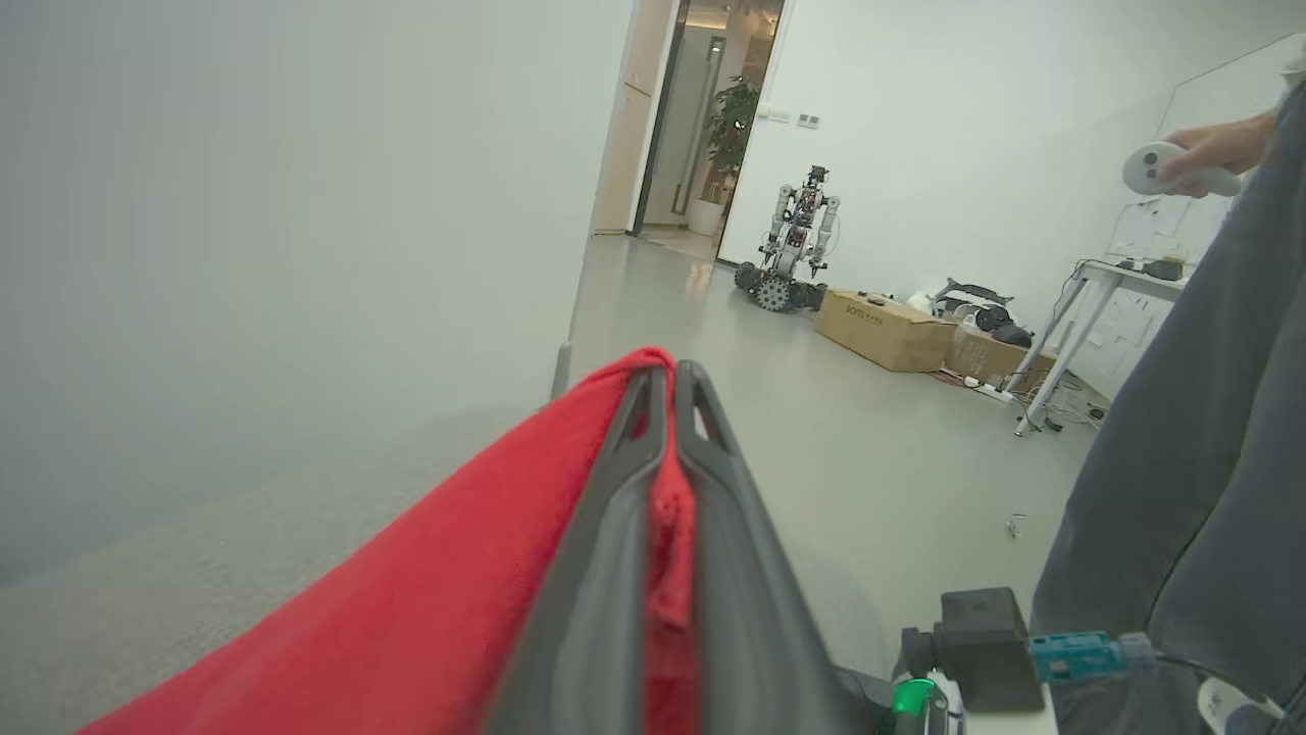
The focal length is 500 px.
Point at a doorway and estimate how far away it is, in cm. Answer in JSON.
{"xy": [722, 34], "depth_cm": 412.6}
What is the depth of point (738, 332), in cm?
249.2
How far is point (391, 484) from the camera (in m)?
0.424
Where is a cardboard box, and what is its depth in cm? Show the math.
Location: (891, 333)
Endpoints: (821, 308), (945, 355)
Size in the image = sqrt((945 - 821)^2 + (355 - 308)^2) = 133 px
Actual size: about 64.8 cm
Distance from the camera = focal length * actual size / size in the image = 500 * 64.8 / 133 = 243.6 cm
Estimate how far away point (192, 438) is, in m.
0.571
